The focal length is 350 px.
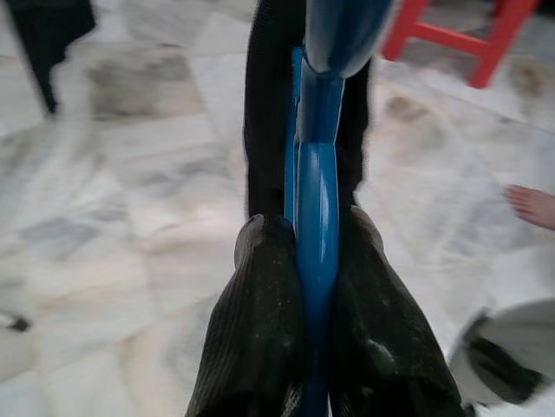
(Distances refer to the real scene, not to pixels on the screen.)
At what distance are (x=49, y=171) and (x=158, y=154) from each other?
28.4 cm

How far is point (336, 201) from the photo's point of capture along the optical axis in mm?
76

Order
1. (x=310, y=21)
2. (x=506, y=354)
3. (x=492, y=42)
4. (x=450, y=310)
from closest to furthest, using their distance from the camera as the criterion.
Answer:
(x=310, y=21)
(x=506, y=354)
(x=450, y=310)
(x=492, y=42)

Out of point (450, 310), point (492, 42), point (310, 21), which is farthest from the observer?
point (492, 42)

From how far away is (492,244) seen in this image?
0.872 meters

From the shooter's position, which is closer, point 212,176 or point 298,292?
point 298,292

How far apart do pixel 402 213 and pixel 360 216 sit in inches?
34.20

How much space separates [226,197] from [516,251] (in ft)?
2.384

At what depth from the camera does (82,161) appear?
93.3cm

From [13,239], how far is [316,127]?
1.025 m

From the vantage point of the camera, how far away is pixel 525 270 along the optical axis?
0.846 m

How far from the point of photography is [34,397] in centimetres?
74.6

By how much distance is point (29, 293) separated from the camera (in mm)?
811

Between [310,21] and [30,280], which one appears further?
[30,280]

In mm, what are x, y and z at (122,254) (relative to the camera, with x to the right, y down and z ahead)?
(-382, 112, 840)

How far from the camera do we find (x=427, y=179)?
94.2 centimetres

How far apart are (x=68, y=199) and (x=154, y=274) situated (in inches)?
12.23

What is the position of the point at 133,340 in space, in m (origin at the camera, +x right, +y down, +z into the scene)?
(-0.329, 0.291, 0.777)

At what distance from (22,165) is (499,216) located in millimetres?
1249

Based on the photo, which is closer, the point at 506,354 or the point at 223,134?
the point at 506,354

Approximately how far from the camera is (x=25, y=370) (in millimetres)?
763

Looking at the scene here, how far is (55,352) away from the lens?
77.3 cm

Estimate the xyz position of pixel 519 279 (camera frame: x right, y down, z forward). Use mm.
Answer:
(561, 169, 838)
